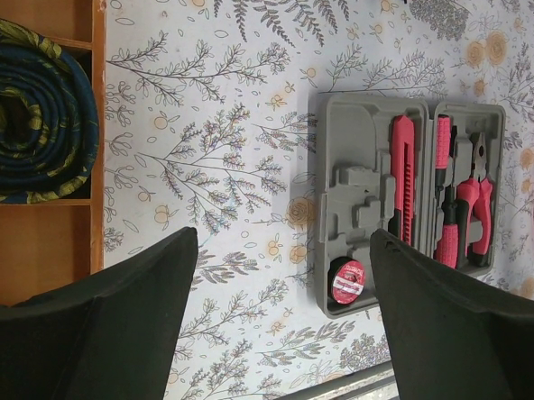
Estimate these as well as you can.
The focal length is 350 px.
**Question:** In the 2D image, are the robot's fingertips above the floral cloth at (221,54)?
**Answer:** no

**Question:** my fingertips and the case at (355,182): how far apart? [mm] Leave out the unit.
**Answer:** 180

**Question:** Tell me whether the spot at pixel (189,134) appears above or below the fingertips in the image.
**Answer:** above

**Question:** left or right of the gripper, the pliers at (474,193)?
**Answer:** right

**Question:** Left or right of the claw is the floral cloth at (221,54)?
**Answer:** left

